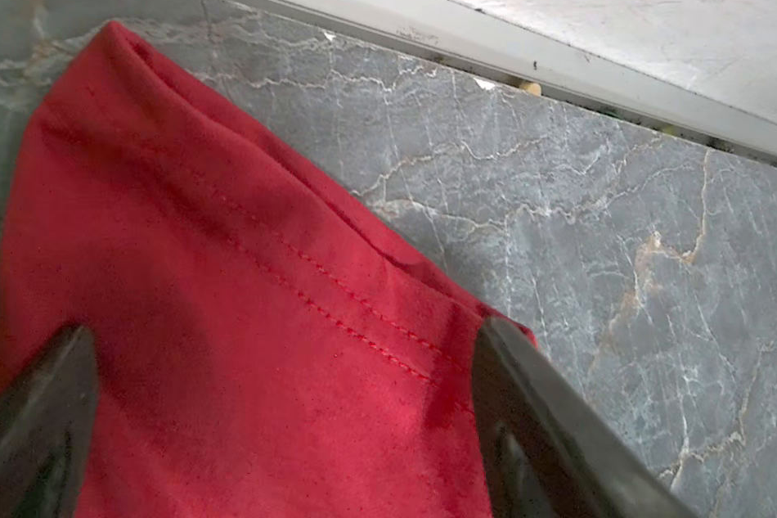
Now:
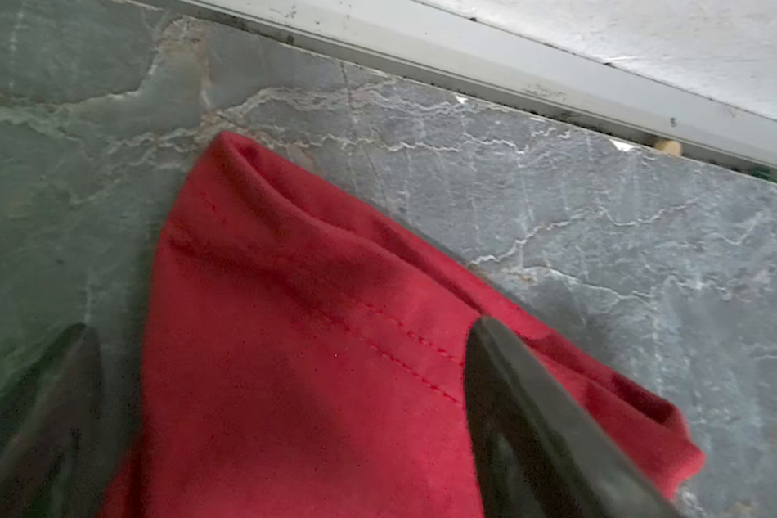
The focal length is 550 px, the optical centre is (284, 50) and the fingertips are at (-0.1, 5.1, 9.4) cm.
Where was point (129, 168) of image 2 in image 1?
out of view
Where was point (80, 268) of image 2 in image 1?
out of view
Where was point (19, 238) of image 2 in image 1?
out of view
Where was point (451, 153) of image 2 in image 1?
[317, 89]
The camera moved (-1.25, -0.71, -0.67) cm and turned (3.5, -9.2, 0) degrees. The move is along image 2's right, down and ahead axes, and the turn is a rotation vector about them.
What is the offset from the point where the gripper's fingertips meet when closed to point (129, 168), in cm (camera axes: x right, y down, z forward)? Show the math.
Same point in image 1: out of view, so can't triangulate
Estimated depth ~ 10.8 cm
Right of the camera = (x - centre x) * depth / focal length = (129 - 284) * 10.8 / 550 = -3.0 cm
Down from the camera = (y - centre y) * depth / focal length = (168 - 50) * 10.8 / 550 = 2.3 cm
Offset = (right, down, depth) - fingertips = (-3.0, 2.3, 10.8) - (-0.1, 5.1, 9.4) = (-2.9, -2.8, 1.4) cm
Between the fingers? no
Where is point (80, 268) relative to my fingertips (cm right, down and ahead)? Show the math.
Same point in image 1: out of view, so can't triangulate
Estimated depth ~ 10.0 cm
Right of the camera ~ -3.7 cm
Down from the camera ~ 3.7 cm
Offset = (right, down, depth) - fingertips = (-3.7, 3.7, 10.0) - (-0.1, 5.1, 9.4) = (-3.6, -1.4, 0.6) cm
Between the fingers? maybe
